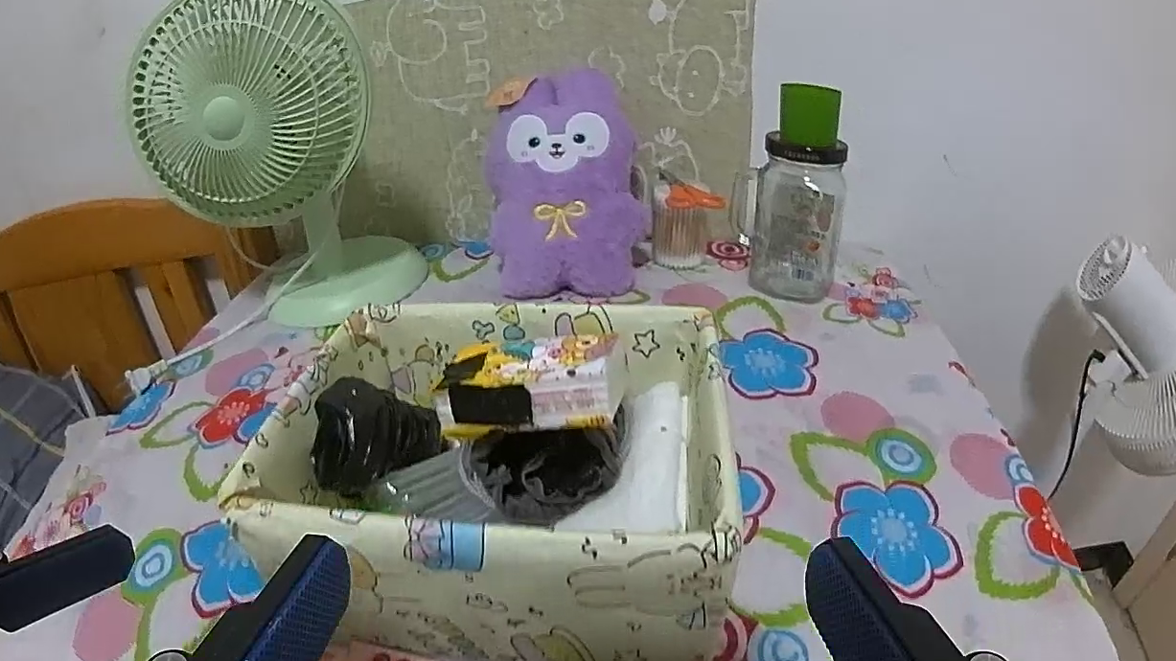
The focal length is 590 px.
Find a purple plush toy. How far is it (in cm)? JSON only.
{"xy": [567, 225], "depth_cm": 48.5}
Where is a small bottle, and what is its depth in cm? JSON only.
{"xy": [801, 187], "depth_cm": 43.7}
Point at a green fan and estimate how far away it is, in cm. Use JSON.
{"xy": [247, 82], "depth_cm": 33.8}
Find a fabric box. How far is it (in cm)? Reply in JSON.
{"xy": [615, 602], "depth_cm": 19.4}
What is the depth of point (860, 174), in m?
0.553
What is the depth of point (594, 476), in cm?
25.4
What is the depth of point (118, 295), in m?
0.686
